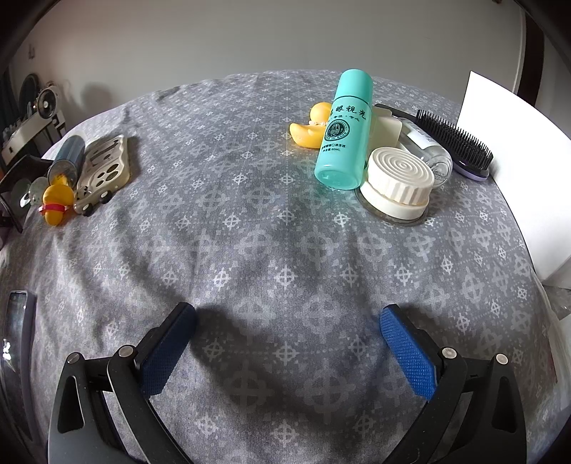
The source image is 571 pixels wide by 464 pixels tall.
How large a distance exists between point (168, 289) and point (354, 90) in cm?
22.4

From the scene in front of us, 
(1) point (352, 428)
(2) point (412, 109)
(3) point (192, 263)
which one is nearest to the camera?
(1) point (352, 428)

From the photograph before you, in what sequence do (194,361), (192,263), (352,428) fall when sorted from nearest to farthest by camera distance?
(352,428)
(194,361)
(192,263)

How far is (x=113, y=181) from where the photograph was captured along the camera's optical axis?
0.194 meters

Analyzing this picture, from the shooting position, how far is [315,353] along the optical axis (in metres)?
0.112

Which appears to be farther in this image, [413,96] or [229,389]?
[413,96]

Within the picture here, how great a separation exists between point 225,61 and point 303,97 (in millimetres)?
873

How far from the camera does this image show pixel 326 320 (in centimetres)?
12.2

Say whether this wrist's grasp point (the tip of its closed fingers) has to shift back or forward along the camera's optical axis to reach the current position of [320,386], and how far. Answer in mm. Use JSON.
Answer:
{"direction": "back", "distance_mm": 29}

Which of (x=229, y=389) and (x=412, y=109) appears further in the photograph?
(x=412, y=109)

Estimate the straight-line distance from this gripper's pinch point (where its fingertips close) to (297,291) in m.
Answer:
0.012

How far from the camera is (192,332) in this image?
0.113m

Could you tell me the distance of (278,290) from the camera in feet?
0.444

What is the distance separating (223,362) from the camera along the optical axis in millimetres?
110

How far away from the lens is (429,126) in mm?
206

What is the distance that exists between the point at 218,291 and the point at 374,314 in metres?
0.100

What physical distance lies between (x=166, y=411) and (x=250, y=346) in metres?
0.072

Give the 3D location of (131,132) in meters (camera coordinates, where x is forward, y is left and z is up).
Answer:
(0.288, 0.283, 0.208)

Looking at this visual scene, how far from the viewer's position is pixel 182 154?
23.0 centimetres

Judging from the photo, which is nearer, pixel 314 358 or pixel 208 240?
pixel 314 358

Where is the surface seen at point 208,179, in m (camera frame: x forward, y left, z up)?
(0.200, 0.076, 0.065)

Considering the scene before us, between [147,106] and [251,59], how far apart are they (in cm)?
72.7

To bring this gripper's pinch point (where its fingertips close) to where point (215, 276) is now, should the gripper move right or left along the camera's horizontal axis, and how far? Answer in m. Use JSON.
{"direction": "left", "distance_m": 0.049}

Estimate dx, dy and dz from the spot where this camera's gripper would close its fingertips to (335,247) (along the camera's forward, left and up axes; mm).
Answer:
(22, -34, 36)

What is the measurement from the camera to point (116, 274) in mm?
146

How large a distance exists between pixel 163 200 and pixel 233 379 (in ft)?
0.566

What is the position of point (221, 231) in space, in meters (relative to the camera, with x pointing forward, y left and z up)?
(0.164, 0.050, 0.012)
